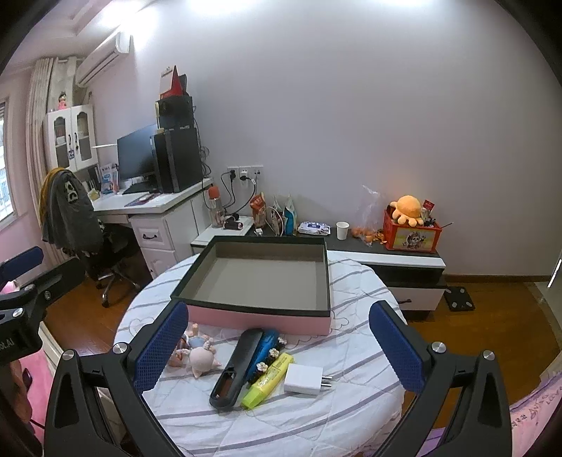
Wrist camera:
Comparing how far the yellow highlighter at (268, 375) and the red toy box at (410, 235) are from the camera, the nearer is the yellow highlighter.
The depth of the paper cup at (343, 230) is 119.9 cm.
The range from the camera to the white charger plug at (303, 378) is 24.6 cm.
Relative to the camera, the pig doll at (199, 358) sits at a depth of 27.1 cm.
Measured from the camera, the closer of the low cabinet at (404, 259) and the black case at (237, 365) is the black case.
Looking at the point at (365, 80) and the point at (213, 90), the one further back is the point at (213, 90).
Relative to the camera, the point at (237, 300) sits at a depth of 41.5 cm.
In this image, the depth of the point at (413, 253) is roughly 104.1 cm.
